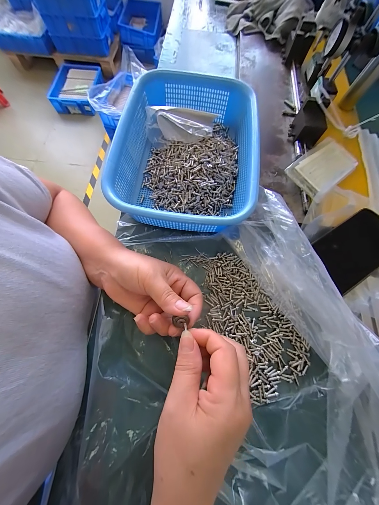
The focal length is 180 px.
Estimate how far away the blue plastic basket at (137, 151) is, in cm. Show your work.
Opposite edges: (179, 71), (179, 230)
Actual span ≈ 26.1 cm
Apparent span = 230 - 71 = 159 px
Depth = focal length × actual span / apparent span = 180 × 26.1 / 159 = 29.5 cm
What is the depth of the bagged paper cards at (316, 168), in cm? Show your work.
Opposite edges: (298, 186), (346, 149)
Actual span ≈ 10.2 cm
Apparent span = √((346 - 298)² + (186 - 149)²) = 61 px
Depth = focal length × actual span / apparent span = 180 × 10.2 / 61 = 30.1 cm
